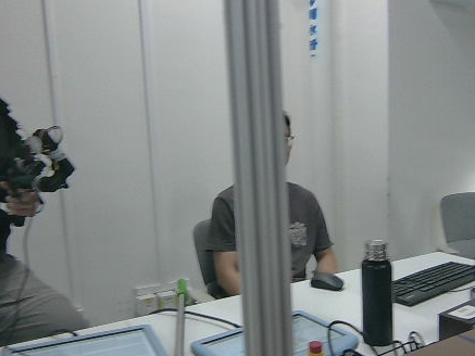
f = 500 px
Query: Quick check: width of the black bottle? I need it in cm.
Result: 6.3 cm.
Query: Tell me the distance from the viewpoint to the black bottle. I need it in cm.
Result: 108.3 cm.
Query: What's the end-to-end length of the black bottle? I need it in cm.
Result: 22.6 cm.
